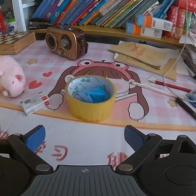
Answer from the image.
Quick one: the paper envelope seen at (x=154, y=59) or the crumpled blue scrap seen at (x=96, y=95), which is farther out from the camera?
The farther one is the paper envelope.
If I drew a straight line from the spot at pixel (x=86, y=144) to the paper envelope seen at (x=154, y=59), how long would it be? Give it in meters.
About 0.344 m apart.
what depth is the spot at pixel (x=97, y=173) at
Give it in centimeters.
Close to 5.3 cm.
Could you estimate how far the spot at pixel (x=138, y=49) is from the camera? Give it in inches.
Maybe 17.9 in.
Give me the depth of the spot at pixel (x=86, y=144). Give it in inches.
Depth: 8.3 in.
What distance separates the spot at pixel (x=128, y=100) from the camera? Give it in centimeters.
Roughly 28.7 cm.
